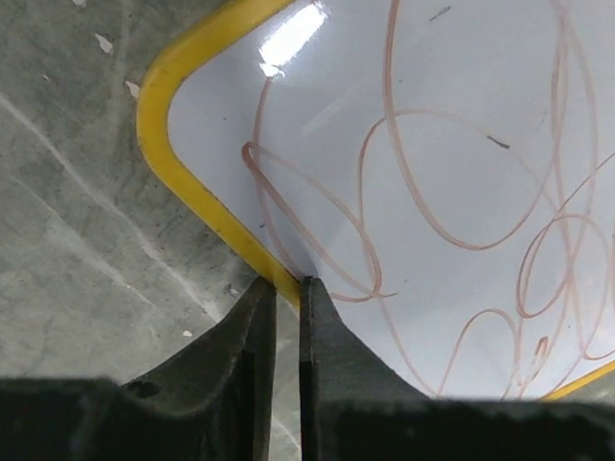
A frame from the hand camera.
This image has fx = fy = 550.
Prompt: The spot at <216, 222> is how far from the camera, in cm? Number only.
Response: 12.9

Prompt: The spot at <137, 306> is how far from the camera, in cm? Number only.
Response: 14.5

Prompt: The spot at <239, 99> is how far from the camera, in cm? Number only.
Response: 11.1

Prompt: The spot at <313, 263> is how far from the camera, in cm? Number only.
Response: 14.6

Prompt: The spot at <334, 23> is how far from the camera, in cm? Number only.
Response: 10.5

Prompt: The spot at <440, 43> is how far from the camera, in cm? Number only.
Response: 11.3

